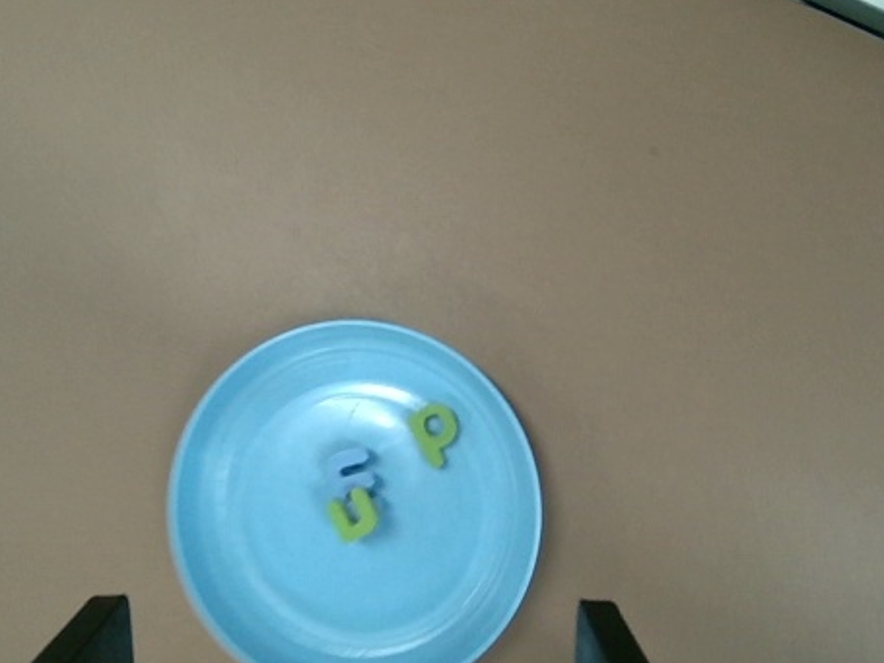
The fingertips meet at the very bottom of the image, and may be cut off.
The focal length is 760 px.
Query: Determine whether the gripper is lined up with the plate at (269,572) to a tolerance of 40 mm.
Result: nope
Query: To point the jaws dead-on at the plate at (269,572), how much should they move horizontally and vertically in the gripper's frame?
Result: Move 64 mm left and 81 mm down.
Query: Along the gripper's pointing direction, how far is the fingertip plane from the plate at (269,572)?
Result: Around 251 mm forward.
